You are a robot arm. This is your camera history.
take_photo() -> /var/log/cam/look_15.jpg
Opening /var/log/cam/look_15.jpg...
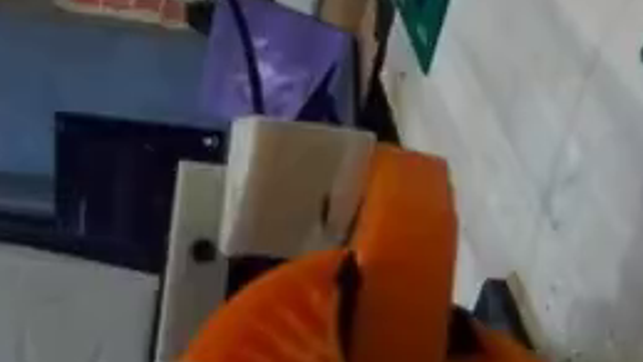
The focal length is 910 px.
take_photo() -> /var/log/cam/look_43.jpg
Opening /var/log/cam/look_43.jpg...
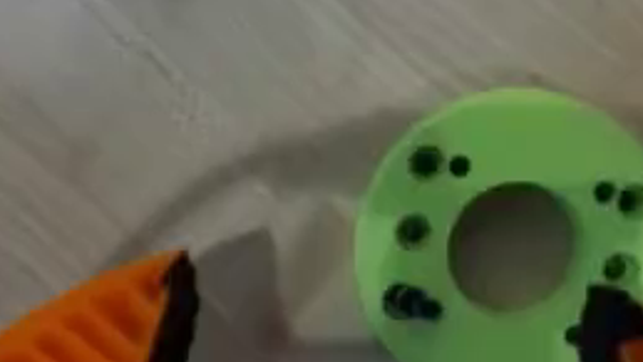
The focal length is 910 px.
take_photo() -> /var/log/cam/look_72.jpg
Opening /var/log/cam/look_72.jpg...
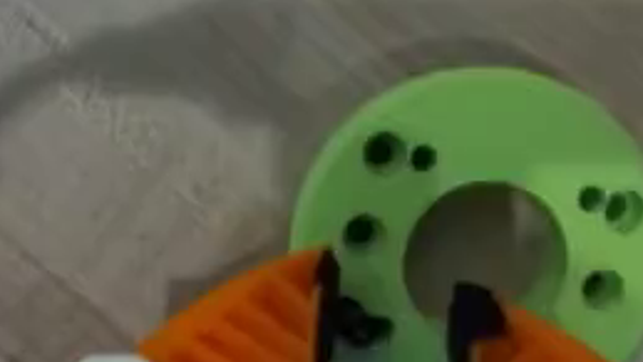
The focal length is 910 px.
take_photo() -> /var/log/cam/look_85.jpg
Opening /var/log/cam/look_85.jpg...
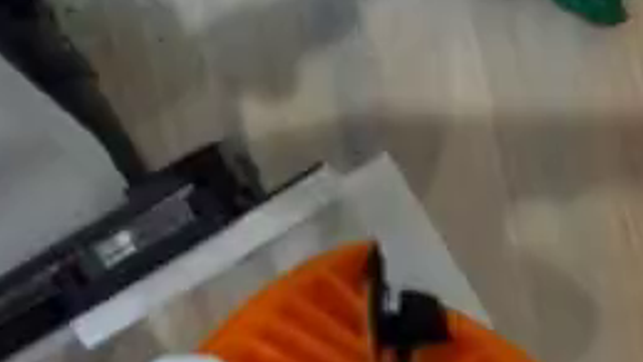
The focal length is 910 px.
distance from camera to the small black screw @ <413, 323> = 18.1 centimeters.
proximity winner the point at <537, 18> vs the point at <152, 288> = The point at <152, 288>.
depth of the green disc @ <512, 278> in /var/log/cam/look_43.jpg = 25.7 centimeters.
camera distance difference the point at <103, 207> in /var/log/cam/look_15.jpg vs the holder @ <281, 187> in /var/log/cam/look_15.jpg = 181.9 centimeters.
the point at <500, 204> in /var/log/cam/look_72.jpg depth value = 22.0 centimeters.
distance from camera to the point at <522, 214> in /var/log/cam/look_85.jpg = 40.0 centimeters.
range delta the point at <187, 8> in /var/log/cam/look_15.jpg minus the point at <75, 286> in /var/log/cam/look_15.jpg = 306.1 centimeters.
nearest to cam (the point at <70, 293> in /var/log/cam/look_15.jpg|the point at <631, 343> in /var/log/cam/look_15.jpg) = The point at <70, 293> in /var/log/cam/look_15.jpg.
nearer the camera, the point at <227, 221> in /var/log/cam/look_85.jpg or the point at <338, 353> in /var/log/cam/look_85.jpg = The point at <338, 353> in /var/log/cam/look_85.jpg.
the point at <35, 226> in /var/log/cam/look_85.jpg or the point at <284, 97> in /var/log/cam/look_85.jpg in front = The point at <35, 226> in /var/log/cam/look_85.jpg.
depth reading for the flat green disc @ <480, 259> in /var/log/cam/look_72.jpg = 22.1 centimeters.
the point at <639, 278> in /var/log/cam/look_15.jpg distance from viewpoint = 37.9 centimeters.
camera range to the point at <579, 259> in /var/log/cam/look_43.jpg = 24.2 centimeters.
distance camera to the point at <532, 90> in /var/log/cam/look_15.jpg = 52.8 centimeters.
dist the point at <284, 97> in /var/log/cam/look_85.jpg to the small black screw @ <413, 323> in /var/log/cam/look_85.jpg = 23.7 centimeters.
